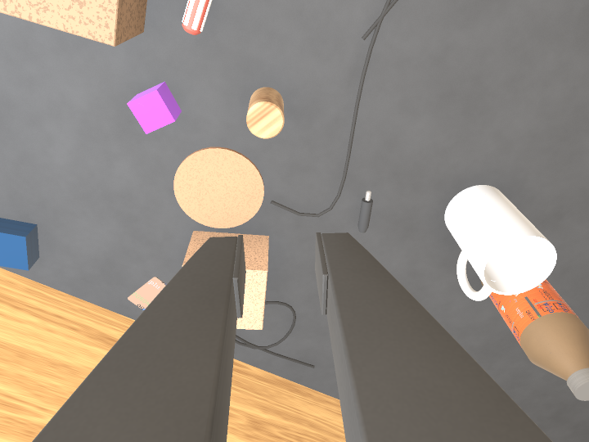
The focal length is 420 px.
The gripper's remaining advance to be level with the coaster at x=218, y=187 is 315 millimetres.
The straight-line distance between the gripper tips and the cube at x=155, y=107 is 312 millimetres.
Pixel x=69, y=128 is positioned to the gripper's left.
The left-right offset of the bottle with respect to the end effector is 264 millimetres to the right.
